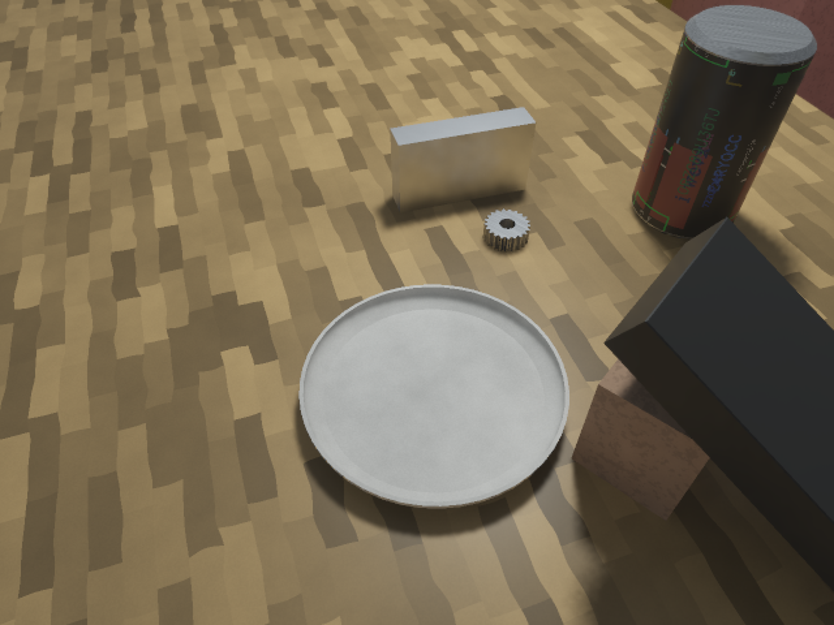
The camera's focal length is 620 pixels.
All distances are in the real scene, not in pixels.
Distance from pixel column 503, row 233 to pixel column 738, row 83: 14.6cm
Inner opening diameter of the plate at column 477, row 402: 12.9cm
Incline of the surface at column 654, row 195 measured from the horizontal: 90 degrees
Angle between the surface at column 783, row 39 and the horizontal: 0 degrees
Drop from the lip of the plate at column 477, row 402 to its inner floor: 0.9cm
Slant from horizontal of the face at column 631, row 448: 90 degrees
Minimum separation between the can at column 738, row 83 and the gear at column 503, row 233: 7.5cm
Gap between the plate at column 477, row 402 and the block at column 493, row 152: 8.1cm
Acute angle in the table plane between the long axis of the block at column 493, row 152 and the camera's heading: 74 degrees
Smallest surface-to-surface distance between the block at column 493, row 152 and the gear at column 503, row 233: 2.8cm
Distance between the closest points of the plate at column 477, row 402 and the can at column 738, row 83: 12.5cm
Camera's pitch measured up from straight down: 42 degrees
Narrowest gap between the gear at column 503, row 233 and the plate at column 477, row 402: 5.0cm
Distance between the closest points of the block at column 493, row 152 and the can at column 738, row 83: 7.1cm
